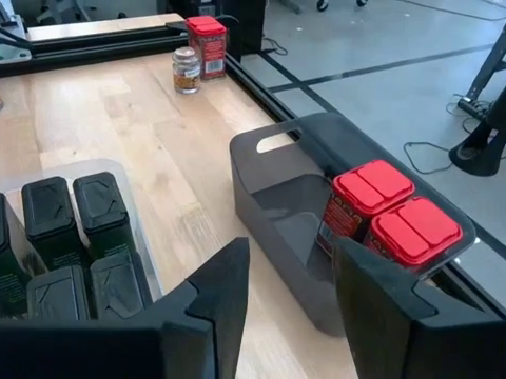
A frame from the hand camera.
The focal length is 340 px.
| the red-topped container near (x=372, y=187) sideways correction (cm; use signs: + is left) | -8.7 |
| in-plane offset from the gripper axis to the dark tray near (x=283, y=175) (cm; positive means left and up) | -2.0, -7.0 |
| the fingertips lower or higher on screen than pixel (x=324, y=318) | higher |
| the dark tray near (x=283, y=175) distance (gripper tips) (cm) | 30.0 |
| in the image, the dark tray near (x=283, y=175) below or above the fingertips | above |
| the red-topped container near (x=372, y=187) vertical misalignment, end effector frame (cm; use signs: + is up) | -4.4 |
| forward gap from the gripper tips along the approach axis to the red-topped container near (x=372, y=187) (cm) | 17.6 |
